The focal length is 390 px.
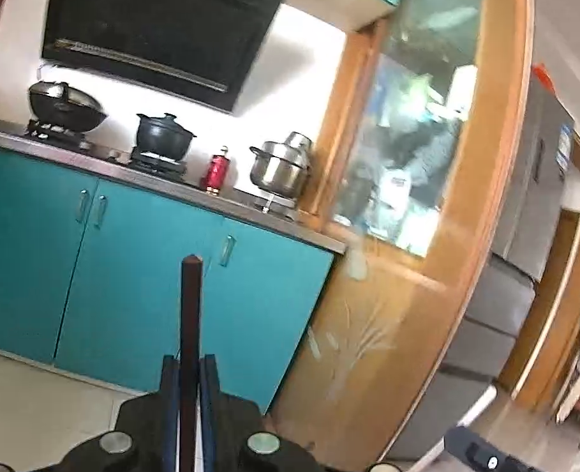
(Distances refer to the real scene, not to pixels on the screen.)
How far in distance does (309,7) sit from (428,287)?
1.416 m

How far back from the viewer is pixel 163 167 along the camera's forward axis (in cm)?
136.1

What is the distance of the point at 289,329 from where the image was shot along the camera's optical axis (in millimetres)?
1412

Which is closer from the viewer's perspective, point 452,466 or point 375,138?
point 375,138

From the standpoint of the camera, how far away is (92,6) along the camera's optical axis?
1.218 m

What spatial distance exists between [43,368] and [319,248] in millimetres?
1078

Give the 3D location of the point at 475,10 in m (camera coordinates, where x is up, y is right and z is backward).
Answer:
(0.707, 0.642, -1.007)

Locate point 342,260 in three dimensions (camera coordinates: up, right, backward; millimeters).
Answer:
(-87, 194, -1422)

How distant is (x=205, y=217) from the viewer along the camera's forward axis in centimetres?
122.7

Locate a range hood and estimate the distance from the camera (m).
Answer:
[158, 11], 1.288 m

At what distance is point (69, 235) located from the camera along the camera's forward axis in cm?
108.7

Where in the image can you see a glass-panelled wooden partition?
(413,177)

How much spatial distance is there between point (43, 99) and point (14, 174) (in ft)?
1.013

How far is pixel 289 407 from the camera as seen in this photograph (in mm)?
1372

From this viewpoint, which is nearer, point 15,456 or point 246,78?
point 15,456

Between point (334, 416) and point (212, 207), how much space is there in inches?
29.88

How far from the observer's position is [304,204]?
1.823m

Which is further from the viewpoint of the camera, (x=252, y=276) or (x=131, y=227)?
(x=252, y=276)

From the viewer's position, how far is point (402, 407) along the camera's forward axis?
877 mm

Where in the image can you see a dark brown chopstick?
(188,318)
